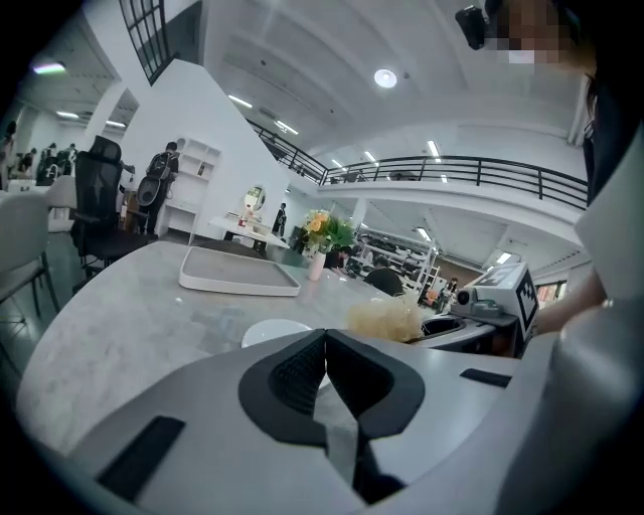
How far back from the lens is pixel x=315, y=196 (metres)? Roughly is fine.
Estimated at 5.6 m.
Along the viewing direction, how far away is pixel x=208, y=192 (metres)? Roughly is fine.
Around 2.6 m.
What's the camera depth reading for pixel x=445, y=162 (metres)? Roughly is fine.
Estimated at 2.7 m.
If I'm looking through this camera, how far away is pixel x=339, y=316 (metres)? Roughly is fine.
0.4 m.
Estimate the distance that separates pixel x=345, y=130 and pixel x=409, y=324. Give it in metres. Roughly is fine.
Approximately 5.3 m.
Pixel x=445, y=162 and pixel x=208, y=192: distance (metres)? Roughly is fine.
Best guess: 5.3 m.
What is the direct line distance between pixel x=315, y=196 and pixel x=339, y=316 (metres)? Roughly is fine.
The distance is about 5.8 m.
